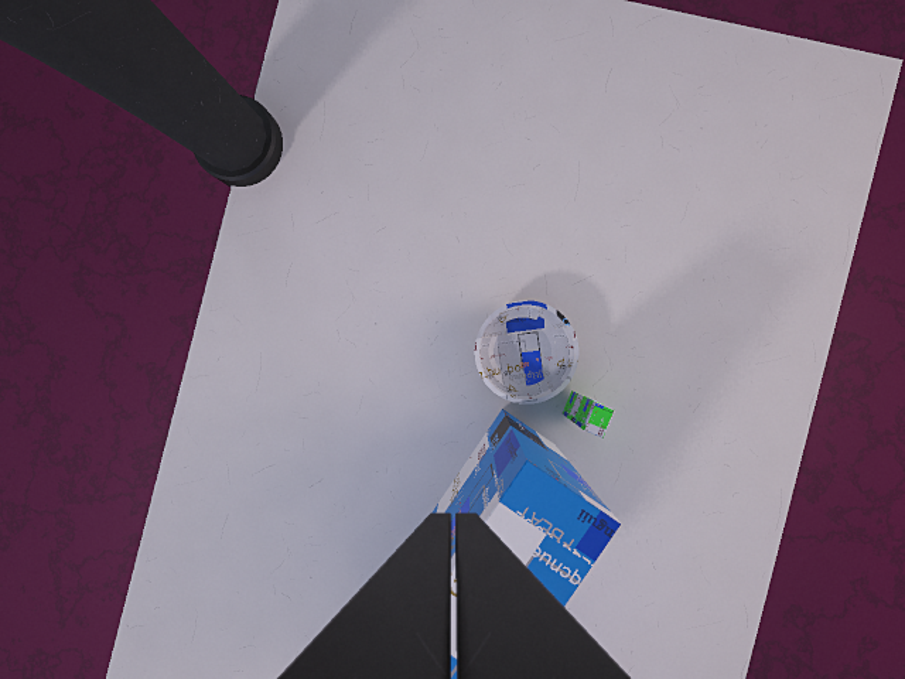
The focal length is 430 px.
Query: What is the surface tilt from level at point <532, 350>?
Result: 0 degrees
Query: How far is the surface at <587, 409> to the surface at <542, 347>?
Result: 4 inches
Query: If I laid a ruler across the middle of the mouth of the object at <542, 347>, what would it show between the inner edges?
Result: 4 inches
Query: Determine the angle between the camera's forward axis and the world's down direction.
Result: 3 degrees
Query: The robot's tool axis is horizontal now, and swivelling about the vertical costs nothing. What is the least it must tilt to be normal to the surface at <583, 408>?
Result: 0 degrees
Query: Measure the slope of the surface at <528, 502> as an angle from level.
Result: 0 degrees
